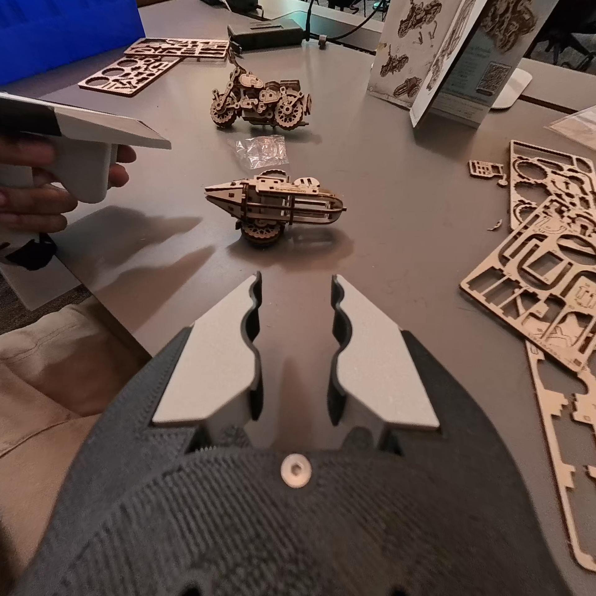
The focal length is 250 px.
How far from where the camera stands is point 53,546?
0.043 m

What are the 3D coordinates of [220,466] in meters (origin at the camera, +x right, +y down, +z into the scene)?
(-0.016, 0.034, 0.050)

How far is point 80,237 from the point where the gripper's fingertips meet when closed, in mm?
215

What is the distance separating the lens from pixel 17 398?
207mm

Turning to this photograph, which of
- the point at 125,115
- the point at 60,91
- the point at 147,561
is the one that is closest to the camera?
the point at 147,561

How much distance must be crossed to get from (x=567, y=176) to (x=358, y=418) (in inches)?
15.25

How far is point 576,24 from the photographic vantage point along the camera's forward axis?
137.0 cm

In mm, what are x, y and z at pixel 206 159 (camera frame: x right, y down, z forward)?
(-105, -160, 289)

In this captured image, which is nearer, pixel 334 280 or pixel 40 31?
pixel 334 280

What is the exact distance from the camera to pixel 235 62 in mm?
293

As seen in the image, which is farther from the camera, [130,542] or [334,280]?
[334,280]

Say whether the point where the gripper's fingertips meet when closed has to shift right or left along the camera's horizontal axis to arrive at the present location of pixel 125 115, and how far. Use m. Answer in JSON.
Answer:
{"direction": "left", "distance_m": 0.231}

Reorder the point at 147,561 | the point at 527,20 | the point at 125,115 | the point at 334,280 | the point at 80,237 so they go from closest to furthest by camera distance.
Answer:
the point at 147,561, the point at 334,280, the point at 80,237, the point at 527,20, the point at 125,115

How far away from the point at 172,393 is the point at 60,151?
200 millimetres

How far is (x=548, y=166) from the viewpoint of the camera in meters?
0.289

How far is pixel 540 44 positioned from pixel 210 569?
3.825 metres

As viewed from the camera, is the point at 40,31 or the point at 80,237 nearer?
the point at 80,237

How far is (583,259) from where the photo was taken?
22.2 cm

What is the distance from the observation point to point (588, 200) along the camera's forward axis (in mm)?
257

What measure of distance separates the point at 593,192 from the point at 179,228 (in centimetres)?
43.0

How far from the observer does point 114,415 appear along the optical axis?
64 millimetres

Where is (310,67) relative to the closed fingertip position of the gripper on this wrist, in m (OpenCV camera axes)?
(0.021, -0.374, 0.268)

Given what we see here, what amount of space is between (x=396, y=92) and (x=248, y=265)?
13.62 inches

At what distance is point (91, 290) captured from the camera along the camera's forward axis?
19.9 cm

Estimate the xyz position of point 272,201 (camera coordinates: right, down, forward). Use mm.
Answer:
(-21, -78, 203)

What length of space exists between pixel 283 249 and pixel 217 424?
0.178 meters

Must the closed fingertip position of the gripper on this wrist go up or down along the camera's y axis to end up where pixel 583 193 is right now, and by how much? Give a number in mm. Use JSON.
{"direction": "up", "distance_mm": 97}
